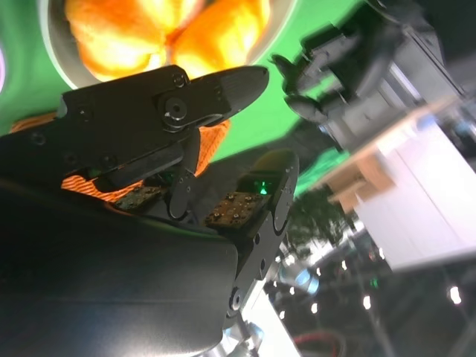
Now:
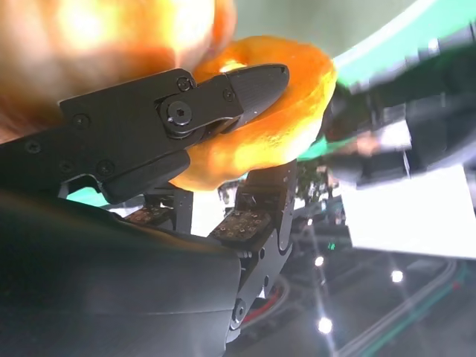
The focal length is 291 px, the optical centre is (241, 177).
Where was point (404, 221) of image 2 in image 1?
[431, 226]
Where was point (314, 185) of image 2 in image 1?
[334, 222]
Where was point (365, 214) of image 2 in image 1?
[391, 232]
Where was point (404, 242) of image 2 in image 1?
[440, 248]
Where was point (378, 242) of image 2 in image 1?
[415, 257]
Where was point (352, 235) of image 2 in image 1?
[387, 258]
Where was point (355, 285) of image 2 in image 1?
[414, 318]
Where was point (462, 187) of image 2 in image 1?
[471, 175]
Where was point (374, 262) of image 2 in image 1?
[424, 287]
